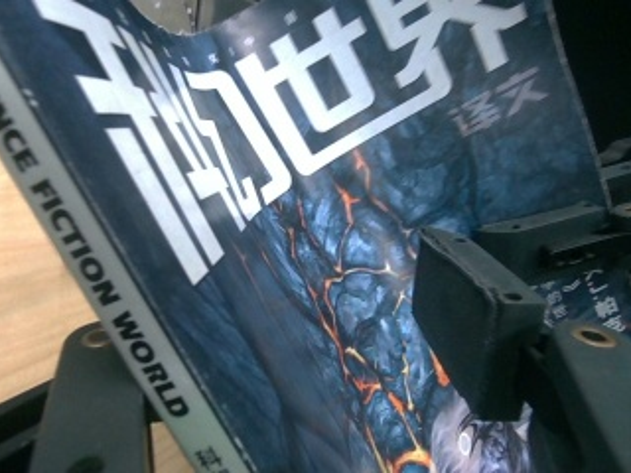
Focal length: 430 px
[request] Give me the range from the camera to pixel (292,36). I need it in mm. No need to be exact. Just the number.
[reply] 152
[request] Check whether the camera can see a magazine.
[reply] Yep.
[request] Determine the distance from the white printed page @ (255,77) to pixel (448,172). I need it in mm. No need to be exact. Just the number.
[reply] Not visible.
